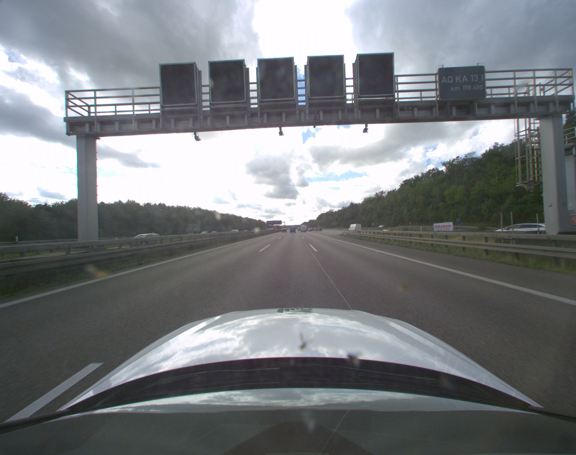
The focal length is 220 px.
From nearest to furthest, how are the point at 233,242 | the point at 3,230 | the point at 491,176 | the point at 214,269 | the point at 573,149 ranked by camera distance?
1. the point at 214,269
2. the point at 573,149
3. the point at 233,242
4. the point at 3,230
5. the point at 491,176

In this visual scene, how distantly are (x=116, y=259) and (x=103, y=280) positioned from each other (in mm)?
2106

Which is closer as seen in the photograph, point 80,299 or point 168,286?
point 80,299

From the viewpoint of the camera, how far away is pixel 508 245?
8.69 metres

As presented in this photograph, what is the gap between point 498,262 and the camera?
8751mm

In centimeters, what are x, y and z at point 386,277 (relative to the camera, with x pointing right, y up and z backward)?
(284, -153, -648)

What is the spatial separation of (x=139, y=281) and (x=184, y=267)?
2.46 m

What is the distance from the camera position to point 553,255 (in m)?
7.14

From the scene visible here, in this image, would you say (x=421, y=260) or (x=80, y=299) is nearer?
(x=80, y=299)

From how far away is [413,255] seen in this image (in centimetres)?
1147

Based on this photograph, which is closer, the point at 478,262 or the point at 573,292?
the point at 573,292

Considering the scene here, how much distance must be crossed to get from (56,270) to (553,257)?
17616mm

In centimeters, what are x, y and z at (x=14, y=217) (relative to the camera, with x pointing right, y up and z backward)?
(-4915, 147, -3818)

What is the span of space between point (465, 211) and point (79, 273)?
7152 cm

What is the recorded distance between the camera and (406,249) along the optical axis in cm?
1480

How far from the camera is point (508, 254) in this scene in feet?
31.6

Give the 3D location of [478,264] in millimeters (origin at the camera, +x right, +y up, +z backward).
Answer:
(7264, -1465, -8379)

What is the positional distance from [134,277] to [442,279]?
945cm

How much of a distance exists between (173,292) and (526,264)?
11.9m

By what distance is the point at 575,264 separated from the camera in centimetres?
713

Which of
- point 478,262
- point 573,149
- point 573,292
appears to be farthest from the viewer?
point 573,149

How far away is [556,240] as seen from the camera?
8147 mm

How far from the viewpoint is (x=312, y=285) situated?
570 centimetres
